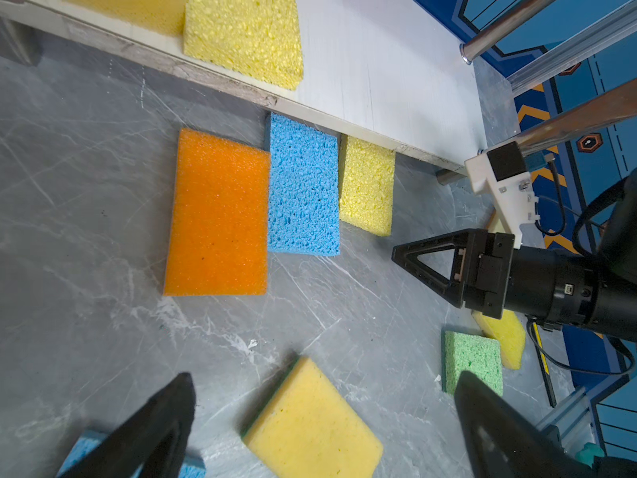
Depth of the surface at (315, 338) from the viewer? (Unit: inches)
9.9
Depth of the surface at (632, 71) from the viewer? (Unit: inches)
22.0
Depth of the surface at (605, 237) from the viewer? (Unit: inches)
7.4
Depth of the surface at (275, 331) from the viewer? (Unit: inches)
9.2
